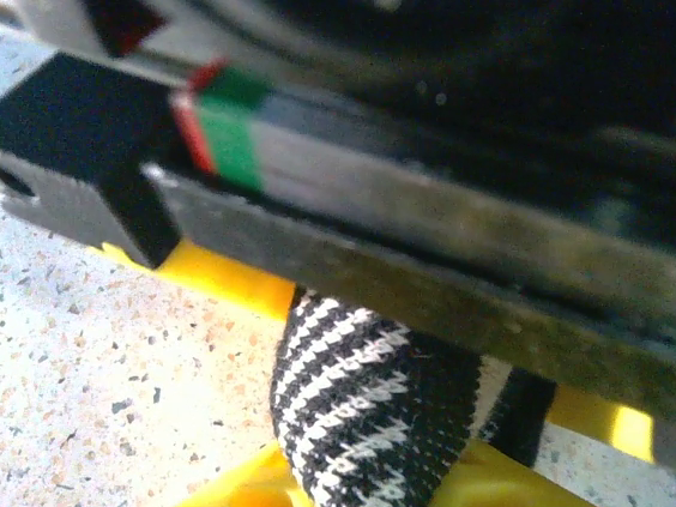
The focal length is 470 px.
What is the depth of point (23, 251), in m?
0.139
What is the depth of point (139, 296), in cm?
13.2
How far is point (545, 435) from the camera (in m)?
0.113
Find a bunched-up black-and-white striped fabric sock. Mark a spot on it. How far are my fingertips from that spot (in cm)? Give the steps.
Where the fingertips would meet: at (382, 466), depth: about 9.3 cm
Bunched-up black-and-white striped fabric sock: at (375, 398), depth: about 6.3 cm
Ahead = object depth - fingertip depth = 6.3 - 9.3 = -3.0 cm
Right of the fingertips: about -0.1 cm
Down from the fingertips: about -2.0 cm
Straight-line distance = sqrt(ahead^2 + right^2 + down^2) = sqrt((-3.0)^2 + (-0.1)^2 + (-2.0)^2) = 3.6 cm
